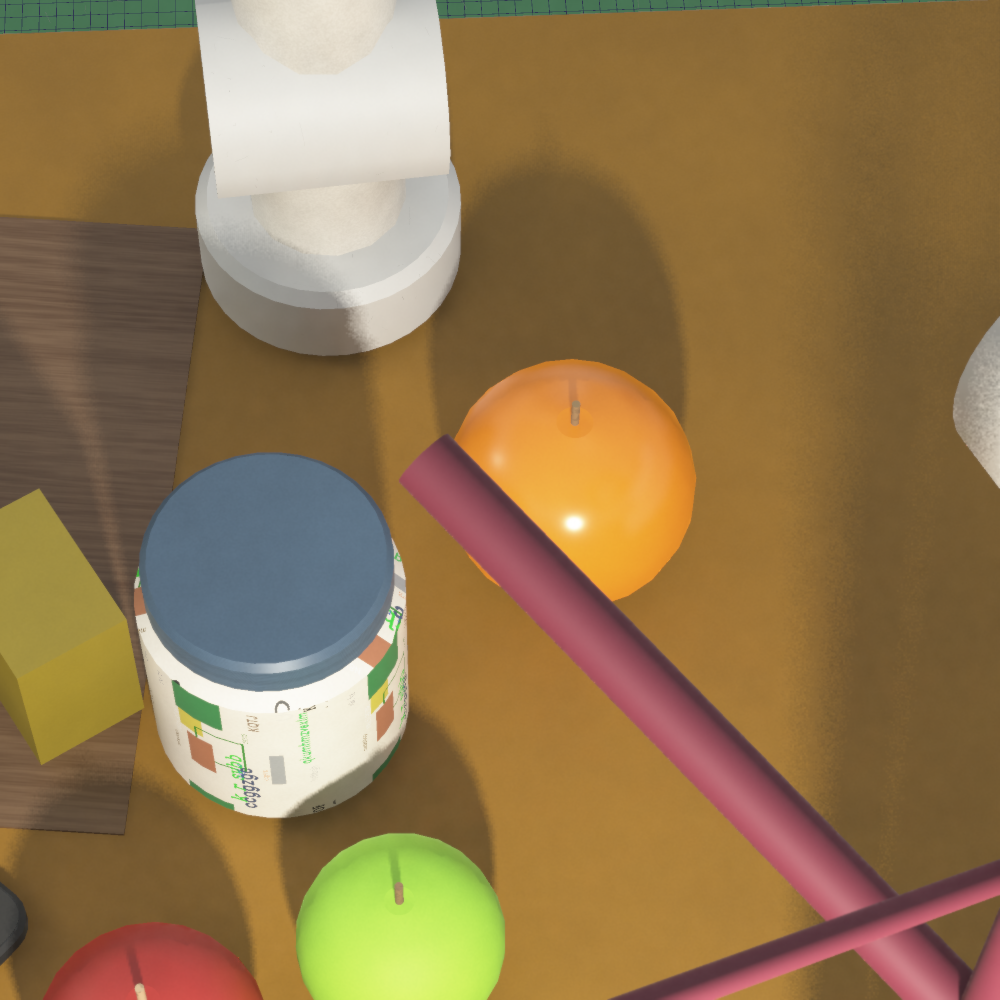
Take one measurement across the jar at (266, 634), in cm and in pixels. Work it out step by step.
Real size: about 7.5 cm
Opposite edges: (140, 638), (406, 631)
Size in pixels = sqrt((406 - 140)^2 + (638 - 631)^2) = 266 px
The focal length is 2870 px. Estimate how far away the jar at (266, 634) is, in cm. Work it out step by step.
Depth = focal length * real size / size in pixels = 2870 * 7.5 / 266 = 80.9 cm
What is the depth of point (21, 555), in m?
0.848
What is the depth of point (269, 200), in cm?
91.7
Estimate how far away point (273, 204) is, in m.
0.918
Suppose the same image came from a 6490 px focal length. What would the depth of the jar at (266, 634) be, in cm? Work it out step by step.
Depth = focal length * real size / size in pixels = 6490 * 7.5 / 266 = 183.0 cm
